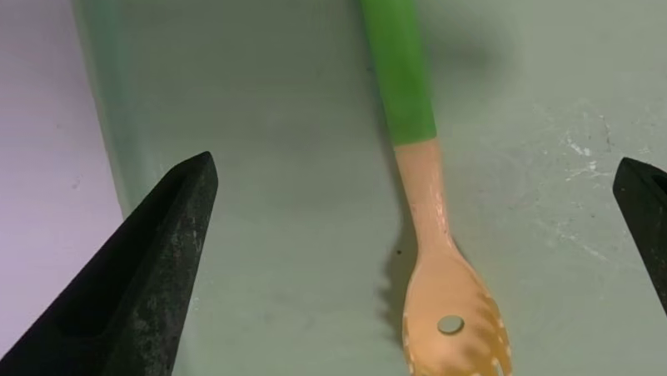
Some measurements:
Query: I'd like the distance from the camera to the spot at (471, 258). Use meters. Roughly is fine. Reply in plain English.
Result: Measured from the camera, the spot at (471, 258) is 0.19 m away.
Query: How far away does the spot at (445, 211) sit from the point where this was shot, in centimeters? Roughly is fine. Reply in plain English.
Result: In this image, the depth of the spot at (445, 211) is roughly 17 cm.
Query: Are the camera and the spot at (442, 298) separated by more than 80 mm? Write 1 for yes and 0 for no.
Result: 1
